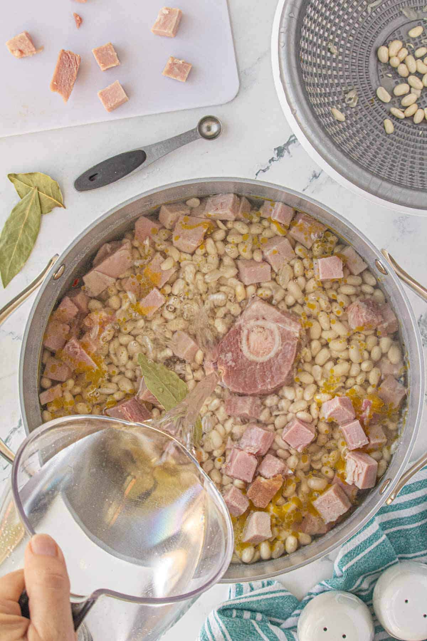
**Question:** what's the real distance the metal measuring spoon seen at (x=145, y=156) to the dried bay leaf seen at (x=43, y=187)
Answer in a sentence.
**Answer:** The estimated distance from the dried bay leaf seen at (x=43, y=187) to the metal measuring spoon seen at (x=145, y=156) is 77 millimetres.

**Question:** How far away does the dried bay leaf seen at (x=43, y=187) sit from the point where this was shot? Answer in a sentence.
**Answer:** The dried bay leaf seen at (x=43, y=187) has a depth from the camera of 597 millimetres.

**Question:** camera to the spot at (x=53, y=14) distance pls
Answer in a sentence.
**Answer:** The camera sees the spot at (x=53, y=14) at a depth of 593 millimetres.

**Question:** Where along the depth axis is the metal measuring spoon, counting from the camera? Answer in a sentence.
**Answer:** From the viewpoint of this photo, the metal measuring spoon is 584 millimetres away.

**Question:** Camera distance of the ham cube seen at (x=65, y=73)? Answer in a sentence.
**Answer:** The ham cube seen at (x=65, y=73) is at a depth of 591 millimetres.

